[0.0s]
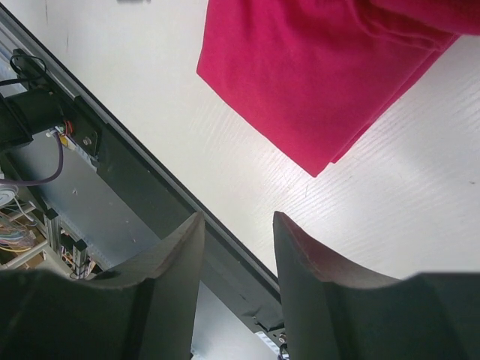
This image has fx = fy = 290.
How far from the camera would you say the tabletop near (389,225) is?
27.0 cm

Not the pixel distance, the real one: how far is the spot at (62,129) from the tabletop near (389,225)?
53.4 cm

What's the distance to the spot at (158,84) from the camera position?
33.7 cm

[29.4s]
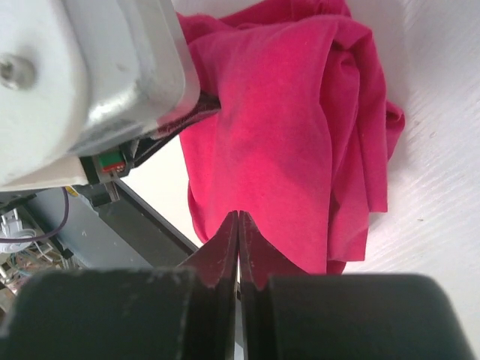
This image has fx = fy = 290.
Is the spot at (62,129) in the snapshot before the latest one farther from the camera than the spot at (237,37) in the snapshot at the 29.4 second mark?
Yes

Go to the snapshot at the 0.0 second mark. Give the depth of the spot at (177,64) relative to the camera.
30.5 cm

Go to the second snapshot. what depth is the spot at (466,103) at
16.6 cm

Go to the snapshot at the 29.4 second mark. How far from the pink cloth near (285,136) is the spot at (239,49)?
5.9 cm

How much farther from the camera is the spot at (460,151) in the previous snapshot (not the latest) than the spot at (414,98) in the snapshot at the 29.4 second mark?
3.0 cm

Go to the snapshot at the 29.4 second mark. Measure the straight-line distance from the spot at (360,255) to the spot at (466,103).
12.6 cm

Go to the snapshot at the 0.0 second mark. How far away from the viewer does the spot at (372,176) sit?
25.5 cm

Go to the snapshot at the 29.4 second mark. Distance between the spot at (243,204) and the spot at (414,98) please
13.2 cm

